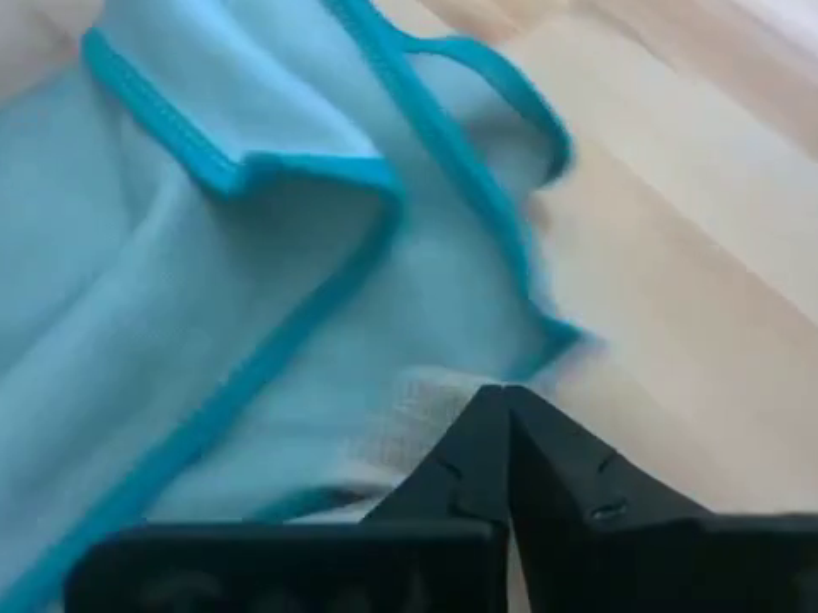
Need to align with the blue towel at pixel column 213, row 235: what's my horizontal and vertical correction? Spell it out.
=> left by six centimetres / up by three centimetres
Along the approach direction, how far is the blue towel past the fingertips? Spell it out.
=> two centimetres
